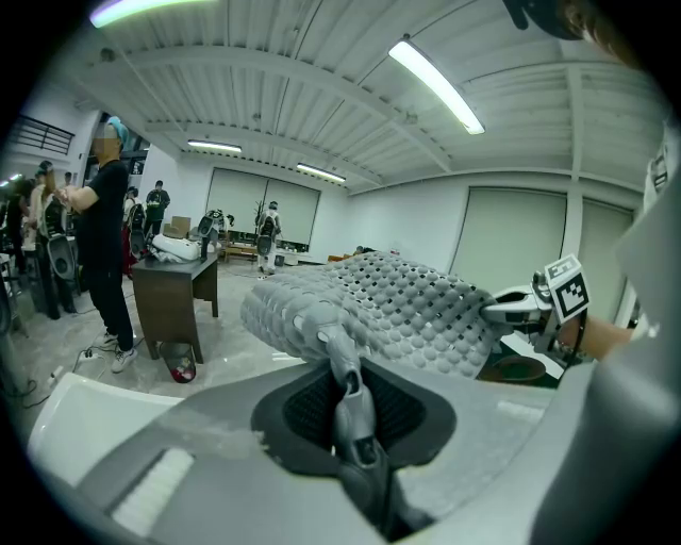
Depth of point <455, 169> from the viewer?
1.96 metres

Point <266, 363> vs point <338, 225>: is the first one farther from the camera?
no

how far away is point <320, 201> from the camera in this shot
4.51 metres

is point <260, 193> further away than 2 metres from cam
yes

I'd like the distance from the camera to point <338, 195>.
4.66 metres

